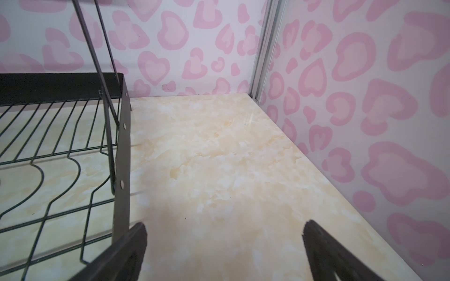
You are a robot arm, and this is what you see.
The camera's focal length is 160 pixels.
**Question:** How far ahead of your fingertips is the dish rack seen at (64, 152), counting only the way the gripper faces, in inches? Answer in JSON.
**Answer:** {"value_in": 5.2}

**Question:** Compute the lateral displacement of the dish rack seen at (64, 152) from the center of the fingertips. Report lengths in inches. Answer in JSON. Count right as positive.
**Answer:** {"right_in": -8.8}

